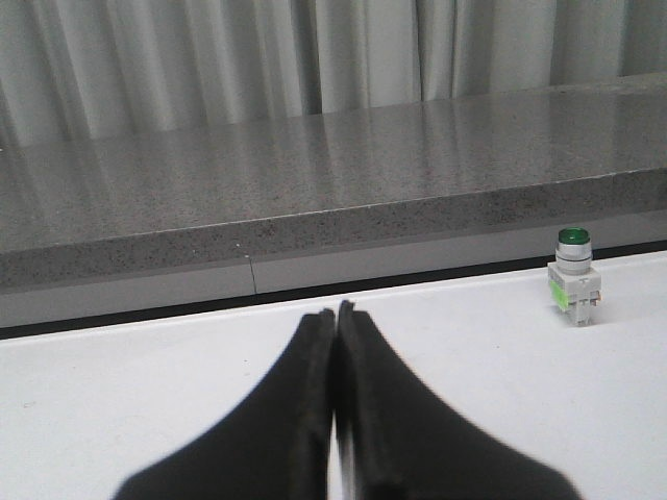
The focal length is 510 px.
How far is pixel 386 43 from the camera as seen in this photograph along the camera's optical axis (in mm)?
1047

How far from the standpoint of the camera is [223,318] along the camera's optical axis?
527 millimetres

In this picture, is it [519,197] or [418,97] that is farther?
[418,97]

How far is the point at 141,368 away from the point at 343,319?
401 millimetres

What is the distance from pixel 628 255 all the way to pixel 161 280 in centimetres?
49.2

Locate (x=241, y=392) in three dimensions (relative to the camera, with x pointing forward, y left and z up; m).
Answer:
(0.415, 0.075, -0.134)

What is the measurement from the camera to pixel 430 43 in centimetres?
105.5

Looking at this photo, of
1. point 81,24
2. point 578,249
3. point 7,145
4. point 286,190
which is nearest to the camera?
point 578,249

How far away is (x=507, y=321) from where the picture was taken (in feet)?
1.524

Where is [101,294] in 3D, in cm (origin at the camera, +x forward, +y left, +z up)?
(52.5, 23.8, -6.9)

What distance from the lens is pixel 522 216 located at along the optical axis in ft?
1.712

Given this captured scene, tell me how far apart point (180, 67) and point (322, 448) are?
1.086 m

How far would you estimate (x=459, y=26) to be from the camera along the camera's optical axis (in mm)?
1047

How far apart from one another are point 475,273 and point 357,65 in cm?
67.5

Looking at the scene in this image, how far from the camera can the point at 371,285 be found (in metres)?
0.561

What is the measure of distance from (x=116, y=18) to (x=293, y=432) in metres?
1.128

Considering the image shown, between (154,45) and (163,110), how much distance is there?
12.9 cm

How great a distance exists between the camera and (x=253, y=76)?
1078 millimetres

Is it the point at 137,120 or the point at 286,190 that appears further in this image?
the point at 137,120

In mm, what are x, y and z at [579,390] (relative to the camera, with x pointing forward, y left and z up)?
(374, -178, -118)

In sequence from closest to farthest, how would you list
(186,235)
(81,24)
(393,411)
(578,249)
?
(393,411), (578,249), (186,235), (81,24)

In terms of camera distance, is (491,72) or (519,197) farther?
(491,72)

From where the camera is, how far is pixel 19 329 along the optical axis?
53.1 cm
